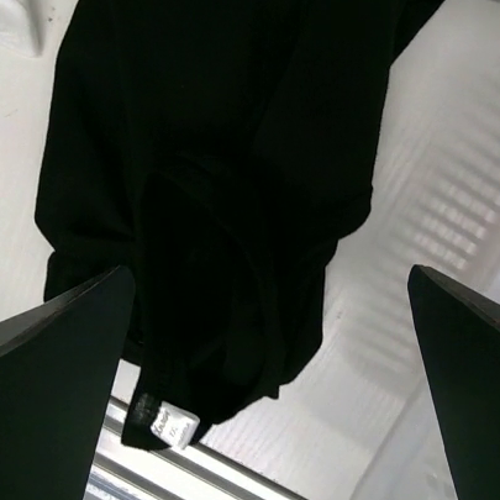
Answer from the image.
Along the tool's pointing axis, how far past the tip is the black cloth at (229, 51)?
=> 5.8 inches
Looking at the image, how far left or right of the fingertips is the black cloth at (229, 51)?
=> Left by 0.9 inches
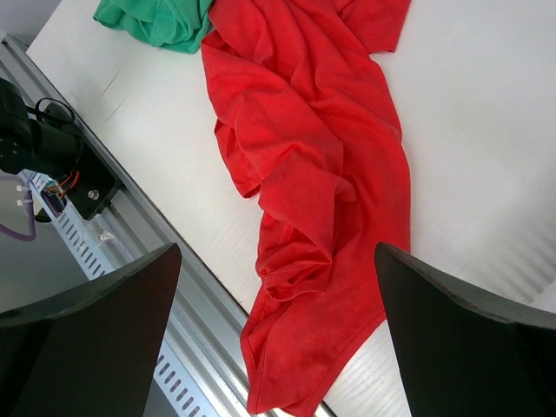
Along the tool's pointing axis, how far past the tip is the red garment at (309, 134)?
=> 6.6 inches
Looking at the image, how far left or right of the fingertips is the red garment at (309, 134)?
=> Right by 1.1 inches
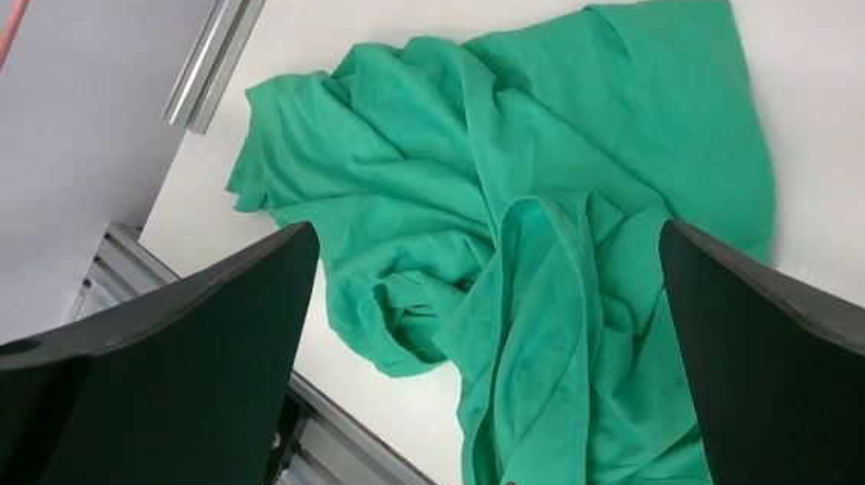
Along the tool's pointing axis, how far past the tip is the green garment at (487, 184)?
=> 6.1 inches
